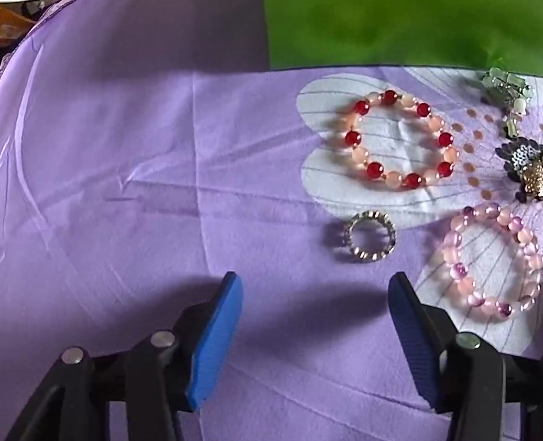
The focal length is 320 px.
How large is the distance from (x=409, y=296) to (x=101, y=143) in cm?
17.3

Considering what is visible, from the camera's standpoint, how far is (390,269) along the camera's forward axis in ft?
0.420

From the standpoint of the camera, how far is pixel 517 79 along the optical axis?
137mm

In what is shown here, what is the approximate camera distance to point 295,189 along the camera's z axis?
0.144 m

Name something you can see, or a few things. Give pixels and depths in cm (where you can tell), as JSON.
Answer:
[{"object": "open green box", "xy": [419, 15], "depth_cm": 12.8}, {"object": "pale pink bead bracelet", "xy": [492, 264]}, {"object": "green bead charm", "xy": [508, 86], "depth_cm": 14.5}, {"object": "red-and-pink bead bracelet", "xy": [400, 141]}, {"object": "purple flowered cloth", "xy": [130, 136], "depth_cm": 16.3}, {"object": "gold flower brooch", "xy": [536, 173], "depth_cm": 12.2}]

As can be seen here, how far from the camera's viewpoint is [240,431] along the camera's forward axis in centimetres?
11.1

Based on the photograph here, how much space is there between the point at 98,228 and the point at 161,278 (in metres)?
0.045

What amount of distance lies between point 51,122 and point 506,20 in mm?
293

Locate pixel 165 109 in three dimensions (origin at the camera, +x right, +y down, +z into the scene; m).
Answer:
(-0.061, -0.061, 0.167)

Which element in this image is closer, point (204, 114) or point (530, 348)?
point (530, 348)

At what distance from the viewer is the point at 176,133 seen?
161mm

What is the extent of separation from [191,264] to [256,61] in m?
0.122

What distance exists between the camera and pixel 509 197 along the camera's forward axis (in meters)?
0.133

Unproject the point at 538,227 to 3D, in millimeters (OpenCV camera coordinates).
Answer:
(138, 7, 126)

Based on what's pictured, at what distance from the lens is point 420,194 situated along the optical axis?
0.454 feet

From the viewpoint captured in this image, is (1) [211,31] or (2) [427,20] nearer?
(2) [427,20]

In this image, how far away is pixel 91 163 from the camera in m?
0.160

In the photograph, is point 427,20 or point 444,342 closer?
point 444,342
